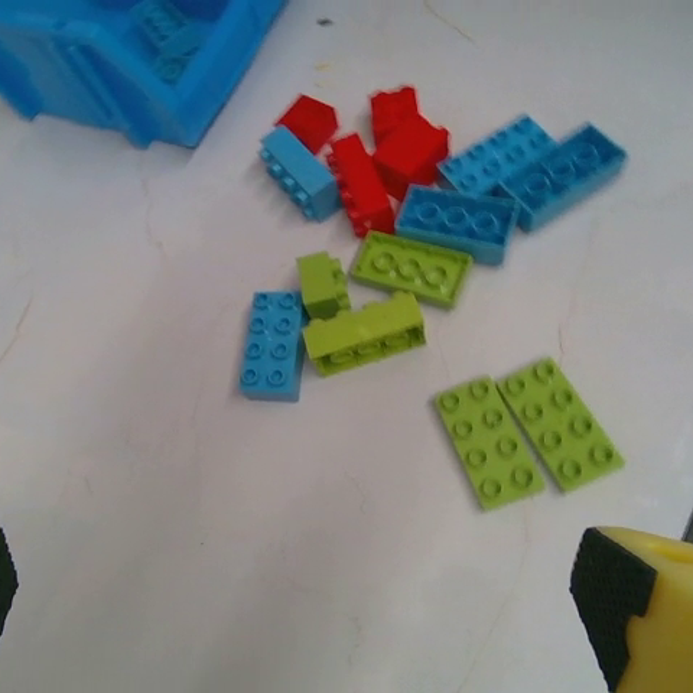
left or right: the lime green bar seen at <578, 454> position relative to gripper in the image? Right.
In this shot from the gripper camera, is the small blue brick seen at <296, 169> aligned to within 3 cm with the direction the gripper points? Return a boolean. True
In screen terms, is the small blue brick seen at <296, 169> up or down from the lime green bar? Up.
